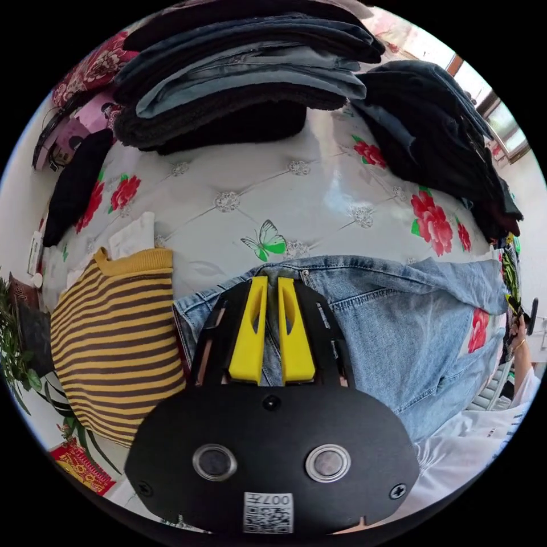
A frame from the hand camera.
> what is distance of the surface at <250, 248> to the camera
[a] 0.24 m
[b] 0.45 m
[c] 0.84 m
a
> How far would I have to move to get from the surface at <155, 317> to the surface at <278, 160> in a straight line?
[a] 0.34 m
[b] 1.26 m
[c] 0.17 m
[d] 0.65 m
a
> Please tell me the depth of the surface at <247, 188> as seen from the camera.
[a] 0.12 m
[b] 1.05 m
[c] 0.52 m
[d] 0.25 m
d
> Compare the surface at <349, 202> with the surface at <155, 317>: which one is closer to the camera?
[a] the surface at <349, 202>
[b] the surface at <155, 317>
b
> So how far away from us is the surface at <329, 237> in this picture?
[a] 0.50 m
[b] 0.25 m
b
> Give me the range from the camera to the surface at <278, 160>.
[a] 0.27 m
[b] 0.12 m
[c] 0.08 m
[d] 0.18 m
a
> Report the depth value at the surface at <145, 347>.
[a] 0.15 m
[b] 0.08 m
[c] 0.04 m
a
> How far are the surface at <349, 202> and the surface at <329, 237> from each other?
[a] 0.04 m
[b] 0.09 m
b
